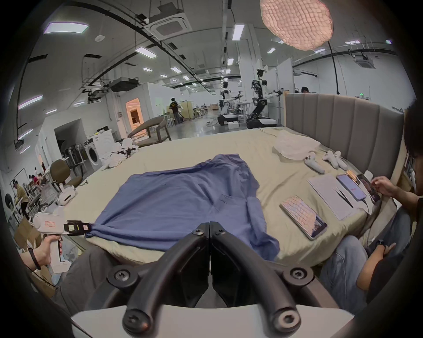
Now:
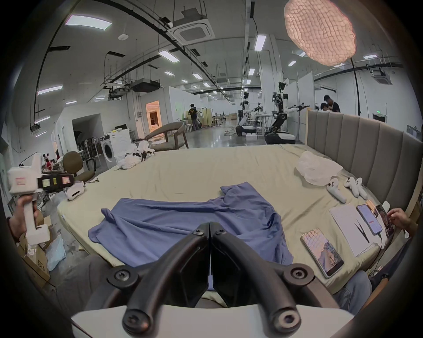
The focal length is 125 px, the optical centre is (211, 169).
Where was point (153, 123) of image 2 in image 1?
[134, 122]
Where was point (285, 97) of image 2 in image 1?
[264, 83]
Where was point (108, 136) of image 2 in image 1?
[91, 139]
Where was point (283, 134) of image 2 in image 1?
[264, 119]
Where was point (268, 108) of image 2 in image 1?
[248, 96]
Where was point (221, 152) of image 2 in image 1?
[202, 140]
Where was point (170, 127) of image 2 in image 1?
[152, 123]
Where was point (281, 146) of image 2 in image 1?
[260, 129]
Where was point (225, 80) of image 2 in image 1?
[204, 71]
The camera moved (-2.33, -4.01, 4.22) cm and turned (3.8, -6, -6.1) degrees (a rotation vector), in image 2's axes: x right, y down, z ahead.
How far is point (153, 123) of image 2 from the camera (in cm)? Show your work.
In image 1: (134, 122)
Lens distortion: too large to triangulate
Depth ≈ 708.5 cm
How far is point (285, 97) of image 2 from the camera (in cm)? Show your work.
In image 1: (264, 83)
Lens distortion: too large to triangulate
Depth ≈ 197.1 cm
